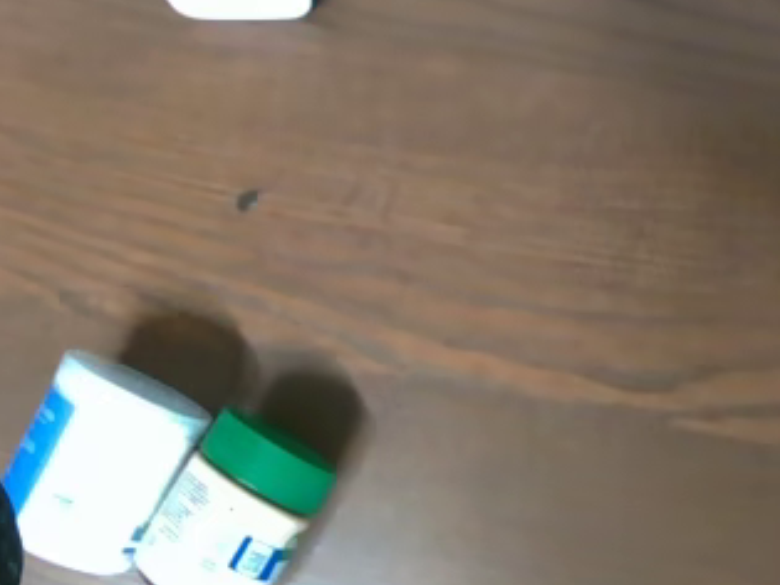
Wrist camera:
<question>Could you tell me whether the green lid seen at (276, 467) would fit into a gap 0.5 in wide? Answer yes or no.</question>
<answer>no</answer>
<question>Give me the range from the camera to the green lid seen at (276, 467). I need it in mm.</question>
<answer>380</answer>
